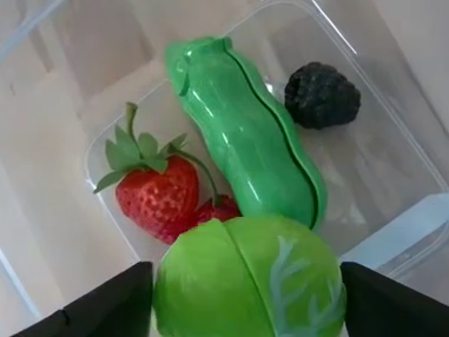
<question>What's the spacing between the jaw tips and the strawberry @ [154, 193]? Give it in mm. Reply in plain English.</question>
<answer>Roughly 50 mm.</answer>
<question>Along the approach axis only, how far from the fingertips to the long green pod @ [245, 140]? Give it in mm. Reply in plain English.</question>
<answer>The long green pod @ [245, 140]: 33 mm.</answer>
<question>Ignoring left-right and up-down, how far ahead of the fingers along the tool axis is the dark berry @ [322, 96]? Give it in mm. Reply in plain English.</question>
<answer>About 43 mm along the axis.</answer>
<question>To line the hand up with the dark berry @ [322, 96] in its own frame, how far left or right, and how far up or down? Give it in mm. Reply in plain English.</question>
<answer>To center the dark berry @ [322, 96] on the tool axis, the gripper moves 26 mm right and 49 mm up.</answer>
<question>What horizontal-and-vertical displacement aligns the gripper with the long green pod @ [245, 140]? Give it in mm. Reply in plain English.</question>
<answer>2 mm left and 35 mm up should do it.</answer>
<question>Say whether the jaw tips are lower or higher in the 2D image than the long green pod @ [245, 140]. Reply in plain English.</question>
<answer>In the 2D image, the jaw tips appear lower than the long green pod @ [245, 140].</answer>
